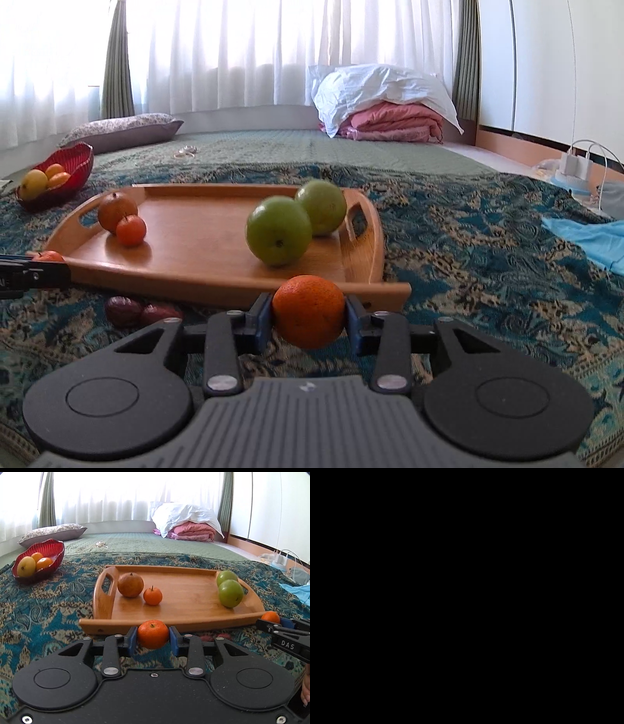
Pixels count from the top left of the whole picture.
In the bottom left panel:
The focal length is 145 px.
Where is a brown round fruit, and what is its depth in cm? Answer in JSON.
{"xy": [130, 585], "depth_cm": 26.9}
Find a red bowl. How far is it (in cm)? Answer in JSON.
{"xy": [49, 549], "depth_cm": 44.3}
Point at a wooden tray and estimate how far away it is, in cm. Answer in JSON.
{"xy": [186, 596], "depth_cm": 31.5}
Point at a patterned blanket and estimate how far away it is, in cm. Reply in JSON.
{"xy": [44, 607], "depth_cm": 23.7}
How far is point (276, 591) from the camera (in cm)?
40.4
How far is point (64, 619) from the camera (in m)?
0.21
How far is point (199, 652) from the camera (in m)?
0.08
